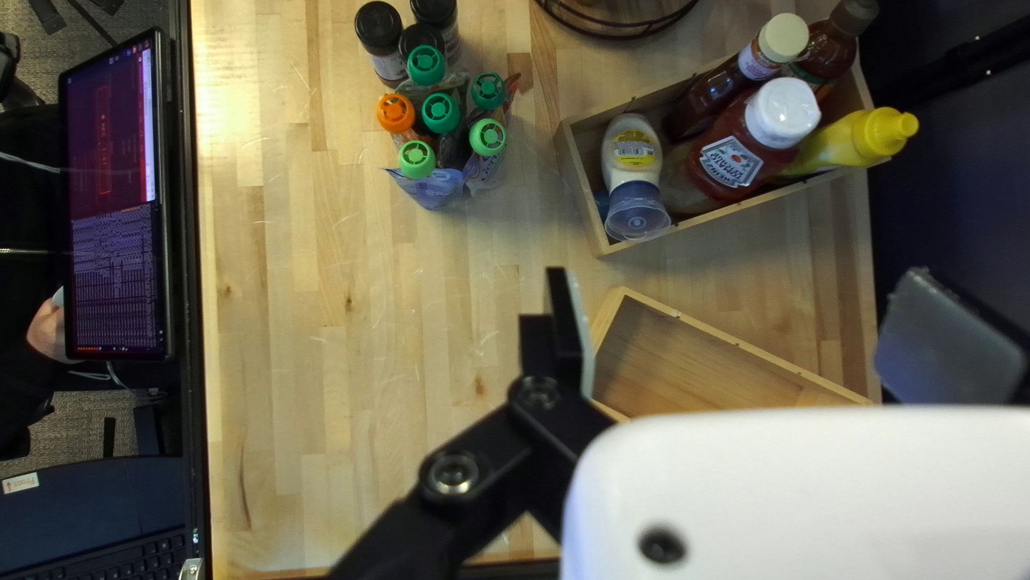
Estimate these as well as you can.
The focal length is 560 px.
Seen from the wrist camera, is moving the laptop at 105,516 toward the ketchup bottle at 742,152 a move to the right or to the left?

Right

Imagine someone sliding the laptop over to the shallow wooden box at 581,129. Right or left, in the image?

Right

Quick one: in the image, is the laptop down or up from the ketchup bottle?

Down

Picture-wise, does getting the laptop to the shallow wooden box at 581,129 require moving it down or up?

Up

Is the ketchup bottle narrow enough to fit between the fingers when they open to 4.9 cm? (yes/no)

No

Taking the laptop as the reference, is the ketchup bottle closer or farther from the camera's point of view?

Closer

